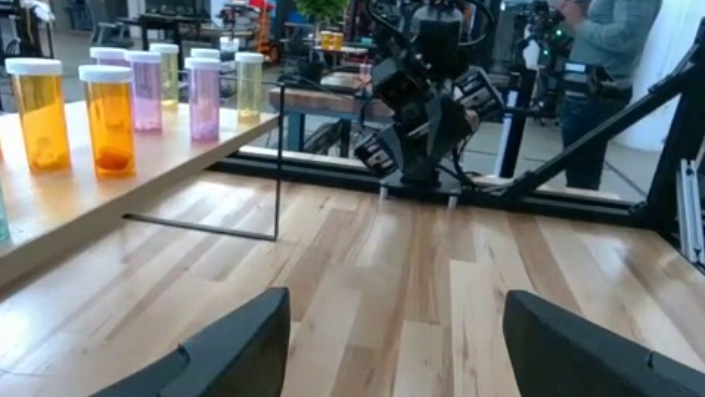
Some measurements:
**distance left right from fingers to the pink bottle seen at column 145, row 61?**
Left 7.1 inches.

